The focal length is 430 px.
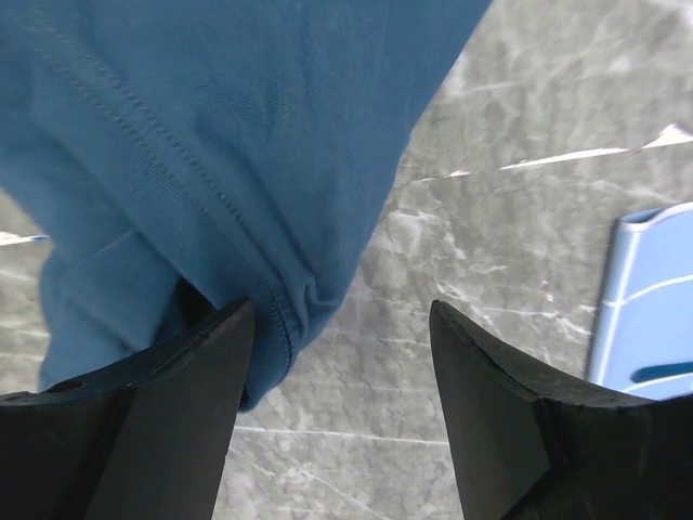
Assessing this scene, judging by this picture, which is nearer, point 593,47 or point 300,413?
point 593,47

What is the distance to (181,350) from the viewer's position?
0.096 meters

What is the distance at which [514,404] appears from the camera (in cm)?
6.9

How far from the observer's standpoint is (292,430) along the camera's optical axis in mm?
249

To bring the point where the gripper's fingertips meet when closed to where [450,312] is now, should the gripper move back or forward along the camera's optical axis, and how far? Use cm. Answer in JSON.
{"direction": "back", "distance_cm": 2.1}

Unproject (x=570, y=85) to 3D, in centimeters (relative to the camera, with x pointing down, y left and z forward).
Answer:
(-7.4, -9.2, 18.0)

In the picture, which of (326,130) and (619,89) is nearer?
(326,130)

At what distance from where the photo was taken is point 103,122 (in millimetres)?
122

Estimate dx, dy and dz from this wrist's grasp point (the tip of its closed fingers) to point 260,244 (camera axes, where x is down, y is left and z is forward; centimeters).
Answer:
(-2.3, 2.6, -0.6)

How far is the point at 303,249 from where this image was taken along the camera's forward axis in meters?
0.157

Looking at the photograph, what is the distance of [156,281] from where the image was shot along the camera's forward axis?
0.445 ft

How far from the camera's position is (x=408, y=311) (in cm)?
22.2

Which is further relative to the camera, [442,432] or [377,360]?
[442,432]

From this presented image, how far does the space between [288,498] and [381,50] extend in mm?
270

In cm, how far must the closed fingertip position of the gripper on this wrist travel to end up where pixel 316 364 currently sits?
9.0

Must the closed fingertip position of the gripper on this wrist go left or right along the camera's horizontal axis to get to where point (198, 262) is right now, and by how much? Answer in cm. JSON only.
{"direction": "left", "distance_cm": 4.5}

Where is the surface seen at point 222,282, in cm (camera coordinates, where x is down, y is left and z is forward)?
(0.8, 4.4, 14.0)

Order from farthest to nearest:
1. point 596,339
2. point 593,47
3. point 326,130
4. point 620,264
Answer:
point 596,339 > point 620,264 > point 593,47 > point 326,130

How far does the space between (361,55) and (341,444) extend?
0.218 m

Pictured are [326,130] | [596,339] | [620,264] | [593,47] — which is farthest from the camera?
[596,339]

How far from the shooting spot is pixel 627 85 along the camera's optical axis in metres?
0.184

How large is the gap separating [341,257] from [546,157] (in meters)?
0.108

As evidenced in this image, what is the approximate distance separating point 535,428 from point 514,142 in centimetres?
15.5

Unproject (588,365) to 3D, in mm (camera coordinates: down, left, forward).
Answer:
(68, -146, 264)

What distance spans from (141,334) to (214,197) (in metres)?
0.050

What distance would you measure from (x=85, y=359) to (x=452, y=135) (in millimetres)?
166

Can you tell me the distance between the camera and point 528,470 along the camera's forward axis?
0.063 meters
